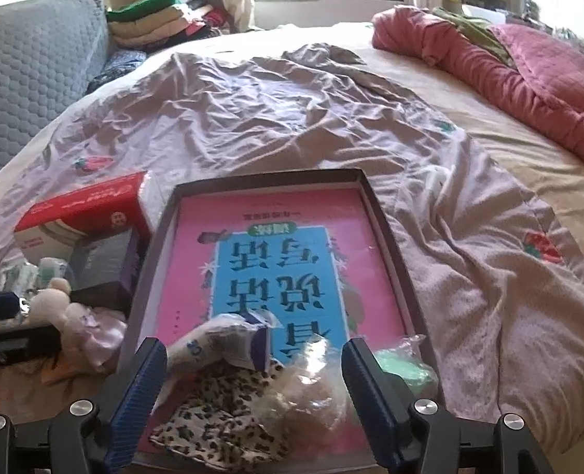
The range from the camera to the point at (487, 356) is 21.4 cm.
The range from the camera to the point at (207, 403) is 18.6 cm.
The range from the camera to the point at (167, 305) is 27.2 cm.
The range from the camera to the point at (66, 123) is 62.4 cm.
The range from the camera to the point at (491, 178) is 37.5 cm.
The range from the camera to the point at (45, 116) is 85.1 cm.
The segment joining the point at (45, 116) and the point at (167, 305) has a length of 109.2 cm.
